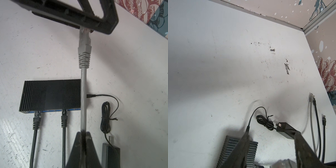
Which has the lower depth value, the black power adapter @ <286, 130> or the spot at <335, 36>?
the black power adapter @ <286, 130>
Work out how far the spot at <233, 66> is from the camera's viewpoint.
275 mm
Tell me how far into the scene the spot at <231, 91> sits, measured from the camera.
254 mm
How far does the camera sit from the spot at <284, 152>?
266 mm
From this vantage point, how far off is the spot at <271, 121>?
272 mm
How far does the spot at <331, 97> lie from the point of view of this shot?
522 mm
